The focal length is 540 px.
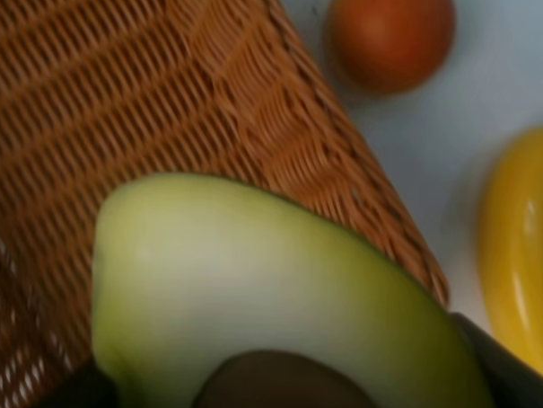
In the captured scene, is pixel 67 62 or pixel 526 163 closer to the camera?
pixel 67 62

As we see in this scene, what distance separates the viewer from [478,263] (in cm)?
29.8

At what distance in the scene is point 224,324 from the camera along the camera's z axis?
82 millimetres

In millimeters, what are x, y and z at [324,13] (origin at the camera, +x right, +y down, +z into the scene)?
(28, -102, 293)

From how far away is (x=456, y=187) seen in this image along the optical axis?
300 mm

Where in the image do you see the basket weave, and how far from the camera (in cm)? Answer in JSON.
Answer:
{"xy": [118, 93], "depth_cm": 26.0}

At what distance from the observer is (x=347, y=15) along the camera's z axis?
10.03 inches

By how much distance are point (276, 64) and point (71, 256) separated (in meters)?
0.129

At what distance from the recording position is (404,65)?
25.8 cm

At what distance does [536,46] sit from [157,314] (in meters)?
0.301

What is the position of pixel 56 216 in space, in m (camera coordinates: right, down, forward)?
(-0.099, 0.006, 0.254)

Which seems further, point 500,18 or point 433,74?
point 500,18

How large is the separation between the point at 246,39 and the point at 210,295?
16.7 centimetres

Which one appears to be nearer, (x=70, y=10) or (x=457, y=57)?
(x=70, y=10)

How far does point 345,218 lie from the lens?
0.229 meters

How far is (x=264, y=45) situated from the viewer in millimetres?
219

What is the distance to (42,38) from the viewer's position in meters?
0.256

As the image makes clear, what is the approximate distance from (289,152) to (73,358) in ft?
0.444
